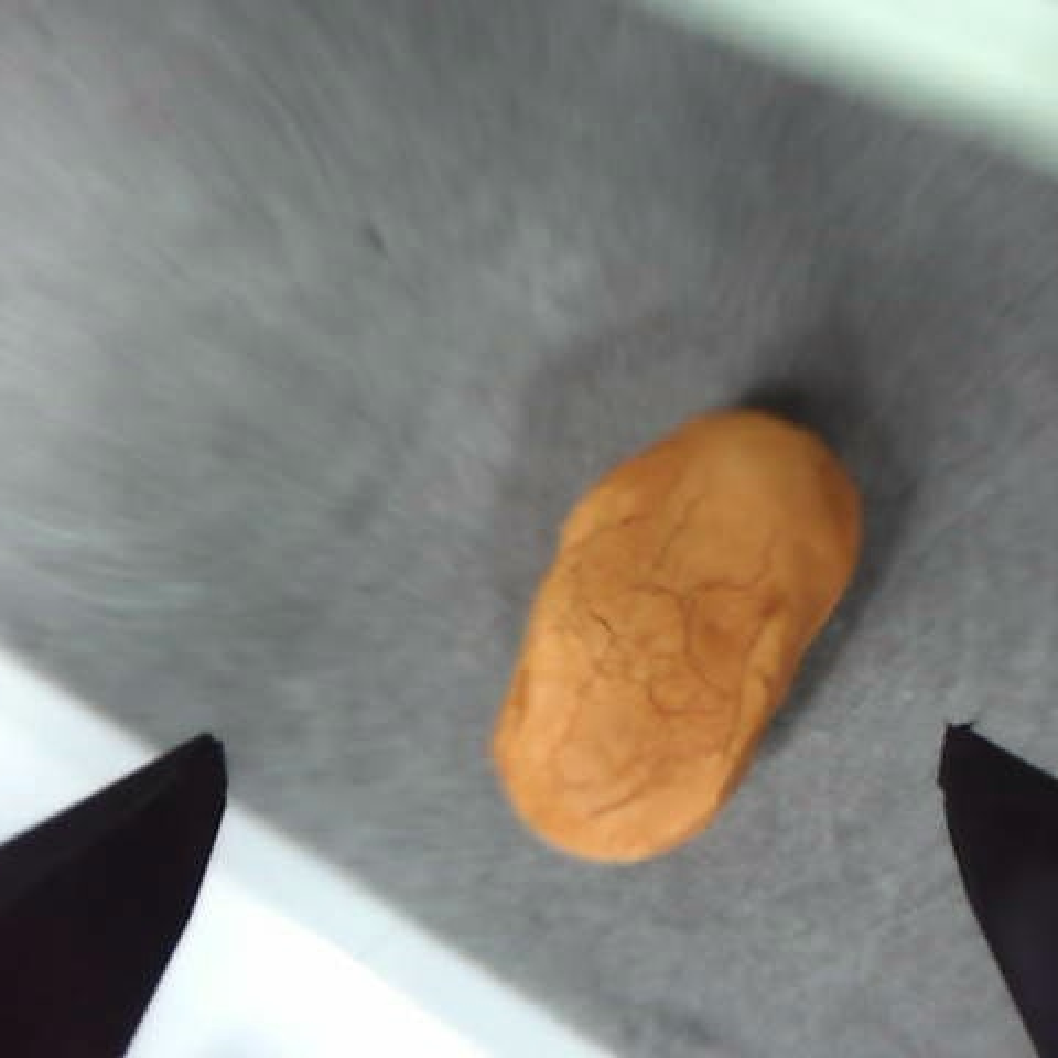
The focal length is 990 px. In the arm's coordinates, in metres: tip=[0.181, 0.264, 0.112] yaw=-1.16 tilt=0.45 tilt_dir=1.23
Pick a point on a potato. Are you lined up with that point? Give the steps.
Potato: pixel (699, 574)
Going straight down, the gripper lands at: (684, 677)
Error right in the image ≈ 0.002 m
Error up in the image ≈ 0.018 m
Image right, in the arm's axes = (cos(yaw), sin(yaw)) = (cos(-1.16), sin(-1.16)) = (0.399, -0.917)
Image up, in the arm's axes = (-sin(yaw), cos(yaw)) = (0.917, 0.399)
Move = error right × image right + error up × image up = 0.002 × (0.399, -0.917) + 0.018 × (0.917, 0.399) = (0.017, 0.005) m
New position = tip + move = (0.181, 0.264) + (0.017, 0.005) = (0.198, 0.269) m
Length of the move = √(0.017² + 0.005²) = 0.018 m
Lined up (within 0.02 m)? 0.018 < 0.02, so yes
